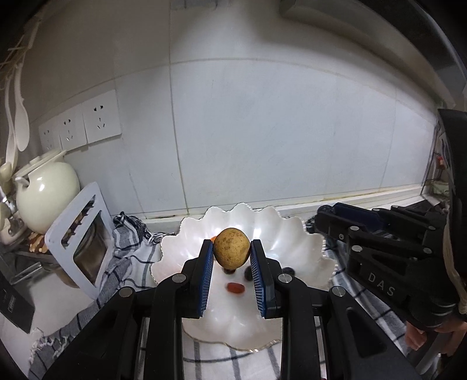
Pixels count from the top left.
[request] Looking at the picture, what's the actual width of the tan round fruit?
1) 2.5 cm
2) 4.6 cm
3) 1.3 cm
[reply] 1
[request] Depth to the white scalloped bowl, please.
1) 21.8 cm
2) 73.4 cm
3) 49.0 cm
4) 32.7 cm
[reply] 1
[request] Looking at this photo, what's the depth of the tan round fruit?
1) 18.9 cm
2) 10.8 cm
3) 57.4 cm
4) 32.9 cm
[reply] 2
